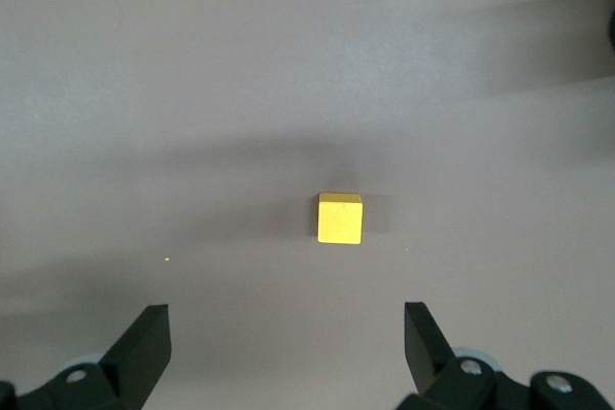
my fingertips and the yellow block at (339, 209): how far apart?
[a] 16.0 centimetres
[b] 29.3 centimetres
b
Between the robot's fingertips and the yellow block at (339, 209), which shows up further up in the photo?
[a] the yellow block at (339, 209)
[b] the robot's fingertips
a
